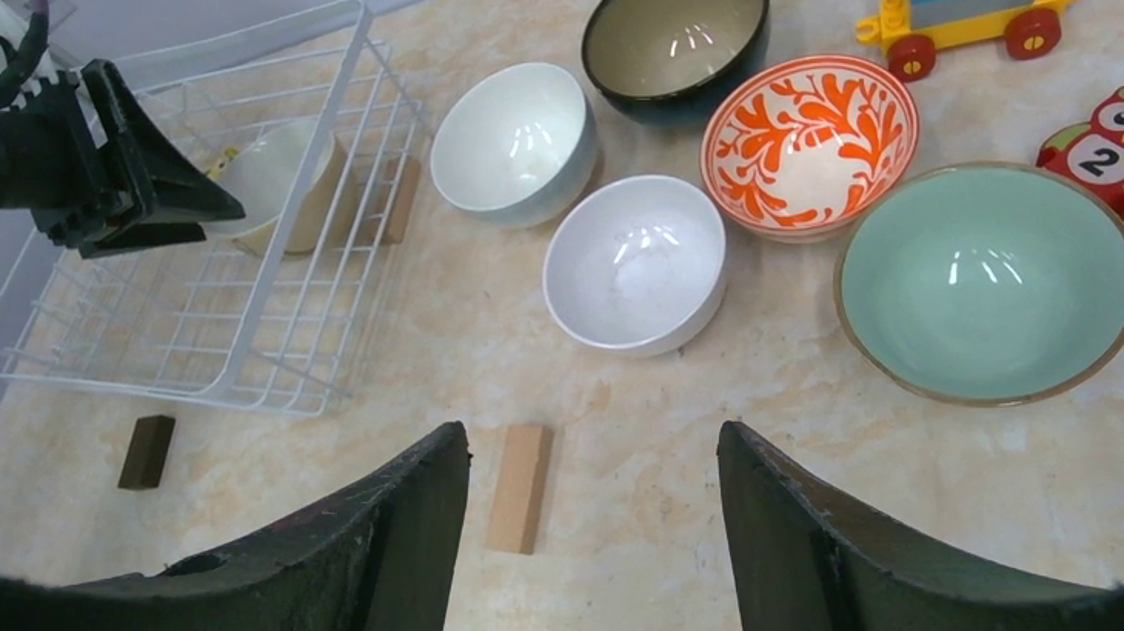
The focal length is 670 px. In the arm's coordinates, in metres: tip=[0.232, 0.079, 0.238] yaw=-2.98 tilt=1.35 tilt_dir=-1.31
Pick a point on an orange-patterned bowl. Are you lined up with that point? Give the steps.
Orange-patterned bowl: at (812, 133)
Spot straight below the gripper: (774, 565)
Error right in the image ≈ 0.056 m
Error up in the image ≈ 0.242 m
Image right, in the arm's axes = (cos(yaw), sin(yaw)) = (cos(-2.98), sin(-2.98)) = (-0.987, -0.161)
Image up, in the arm's axes = (-sin(yaw), cos(yaw)) = (0.161, -0.987)
Move = error right × image right + error up × image up = 0.056 × (-0.987, -0.161) + 0.242 × (0.161, -0.987) = (-0.016, -0.248) m
New position = tip + move = (0.232, 0.079) + (-0.016, -0.248) = (0.216, -0.169) m
Length of the move = √((-0.016)² + (-0.248)²) = 0.249 m
Lined up (within 0.02 m)? 0.249 ≥ 0.02, so no
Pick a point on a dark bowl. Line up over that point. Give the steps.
Dark bowl: at (675, 37)
Spot straight below the gripper: (774, 565)
Error right in the image ≈ -0.021 m
Error up in the image ≈ 0.343 m
Image right, in the arm's axes = (cos(yaw), sin(yaw)) = (cos(-2.98), sin(-2.98)) = (-0.987, -0.161)
Image up, in the arm's axes = (-sin(yaw), cos(yaw)) = (0.161, -0.987)
Move = error right × image right + error up × image up = -0.021 × (-0.987, -0.161) + 0.343 × (0.161, -0.987) = (0.076, -0.335) m
New position = tip + move = (0.232, 0.079) + (0.076, -0.335) = (0.308, -0.256) m
Length of the move = √(0.076² + (-0.335)²) = 0.344 m
Lined up before the move (within 0.02 m)? 0.344 ≥ 0.02, so no
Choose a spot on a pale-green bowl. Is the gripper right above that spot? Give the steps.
Pale-green bowl: at (987, 268)
Spot straight below the gripper: (774, 565)
Error right in the image ≈ 0.125 m
Error up in the image ≈ 0.129 m
Image right, in the arm's axes = (cos(yaw), sin(yaw)) = (cos(-2.98), sin(-2.98)) = (-0.987, -0.161)
Image up, in the arm's axes = (-sin(yaw), cos(yaw)) = (0.161, -0.987)
Move = error right × image right + error up × image up = 0.125 × (-0.987, -0.161) + 0.129 × (0.161, -0.987) = (-0.103, -0.147) m
New position = tip + move = (0.232, 0.079) + (-0.103, -0.147) = (0.129, -0.068) m
Length of the move = √((-0.103)² + (-0.147)²) = 0.179 m
Lined up (within 0.02 m)? 0.179 ≥ 0.02, so no
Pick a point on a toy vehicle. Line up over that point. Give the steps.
Toy vehicle: at (952, 6)
Spot straight below the gripper: (774, 565)
Error right in the image ≈ 0.143 m
Error up in the image ≈ 0.291 m
Image right, in the arm's axes = (cos(yaw), sin(yaw)) = (cos(-2.98), sin(-2.98)) = (-0.987, -0.161)
Image up, in the arm's axes = (-sin(yaw), cos(yaw)) = (0.161, -0.987)
Move = error right × image right + error up × image up = 0.143 × (-0.987, -0.161) + 0.291 × (0.161, -0.987) = (-0.094, -0.310) m
New position = tip + move = (0.232, 0.079) + (-0.094, -0.310) = (0.138, -0.231) m
Length of the move = √((-0.094)² + (-0.310)²) = 0.324 m
Lined up before the move (within 0.02 m)? 0.324 ≥ 0.02, so no
